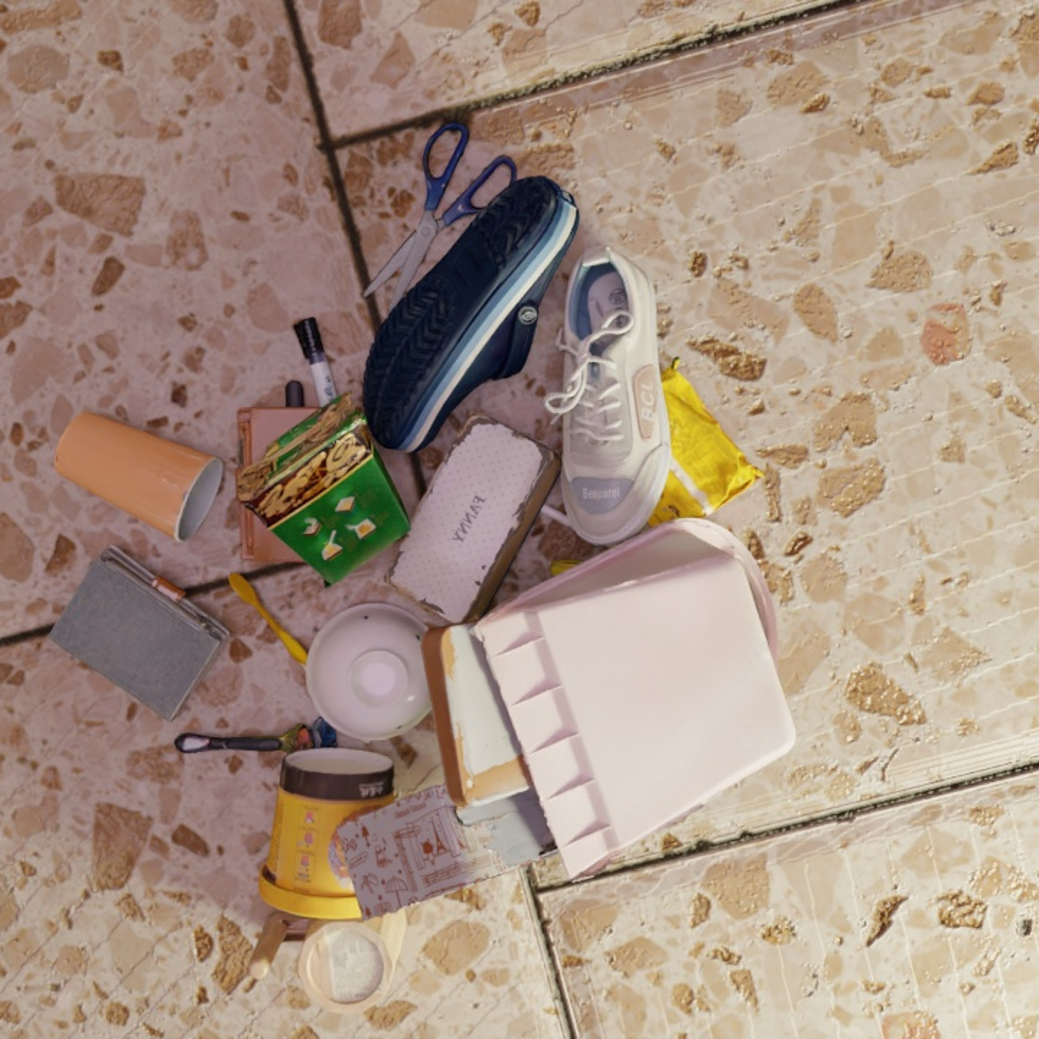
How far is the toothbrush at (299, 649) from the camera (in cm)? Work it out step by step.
Edge pixels: (237, 573), (352, 737)
True span across the view ~ 17.3 cm
Apparent span = sqrt((352 - 237)**2 + (737 - 573)**2) = 200 px
Focal length ~ 1320 px
Depth = focal length * true span / apparent span = 1320 * 17.3 / 200 = 114.2 cm
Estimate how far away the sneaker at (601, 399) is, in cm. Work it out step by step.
Edge pixels: (590, 254), (620, 541)
True span across the view ~ 22.9 cm
Apparent span = sqrt((620 - 590)**2 + (541 - 254)**2) = 289 px
Depth = focal length * true span / apparent span = 1320 * 22.9 / 289 = 104.6 cm
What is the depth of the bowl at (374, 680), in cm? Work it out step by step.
Edge pixels: (367, 603), (367, 742)
True span across the view ~ 11.7 cm
Apparent span = 742 - 603 = 139 px
Depth = focal length * true span / apparent span = 1320 * 11.7 / 139 = 111.1 cm
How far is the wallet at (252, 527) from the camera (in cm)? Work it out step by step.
Edge pixels: (279, 407), (279, 565)
True span across the view ~ 13.2 cm
Apparent span = 565 - 407 = 158 px
Depth = focal length * true span / apparent span = 1320 * 13.2 / 158 = 110.3 cm
